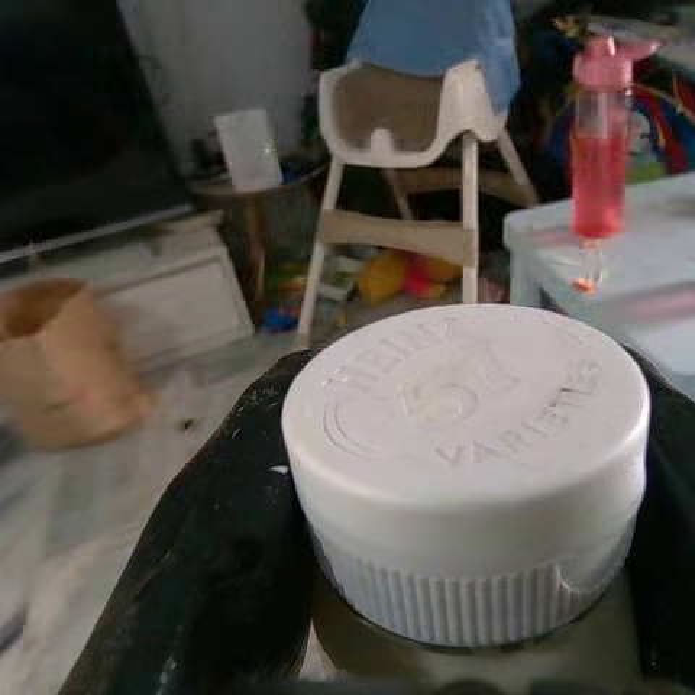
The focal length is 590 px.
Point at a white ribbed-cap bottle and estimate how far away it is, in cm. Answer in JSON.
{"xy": [462, 435], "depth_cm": 6.0}
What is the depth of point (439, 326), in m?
0.07
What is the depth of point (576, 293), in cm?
76.3
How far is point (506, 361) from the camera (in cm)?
6.8
